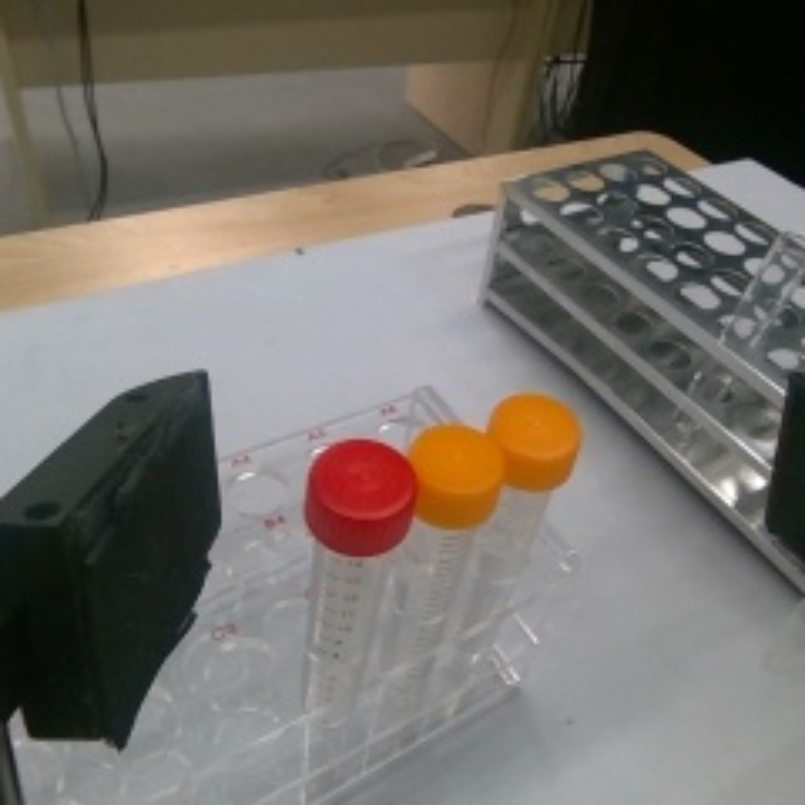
With the gripper camera view in mind, would the red cap located at (363, 477) be wider than 40mm?
a: Yes b: No
b: No
hey, quick one: which side does the orange cap located at (534, 427) need to scoot toward to be centred horizontally in the picture?
a: left b: right
a: left
Could you work out how the orange cap located at (534, 427) must move to reach the red cap located at (363, 477), in terms of the camera's left/right, up/down and forward/back?
a: 36mm to the left, 9mm down, 23mm back b: 36mm to the right, 9mm down, 23mm back
a: 36mm to the left, 9mm down, 23mm back
